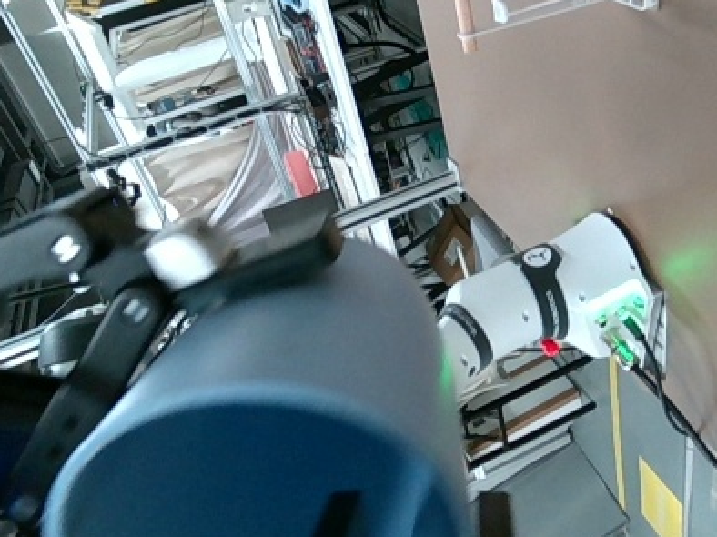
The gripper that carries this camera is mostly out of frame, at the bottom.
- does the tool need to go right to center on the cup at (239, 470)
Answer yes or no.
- no
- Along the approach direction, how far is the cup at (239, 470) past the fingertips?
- I'd say 25 millimetres.
